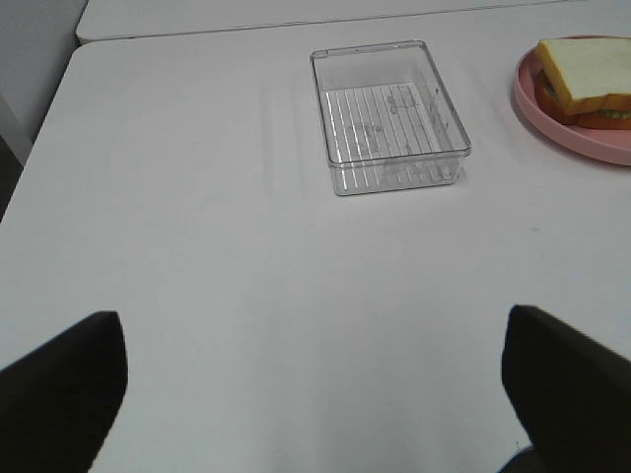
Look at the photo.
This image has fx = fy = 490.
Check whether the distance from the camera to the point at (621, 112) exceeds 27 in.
no

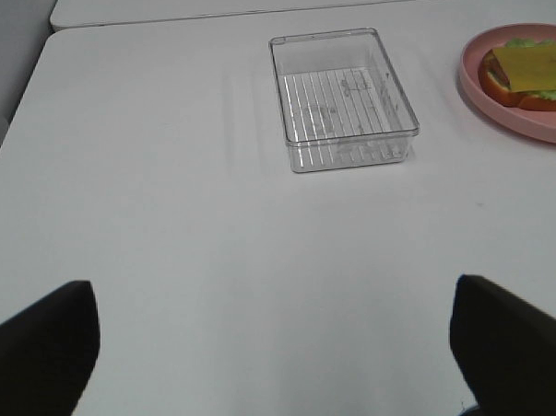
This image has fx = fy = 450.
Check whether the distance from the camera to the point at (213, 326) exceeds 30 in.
no

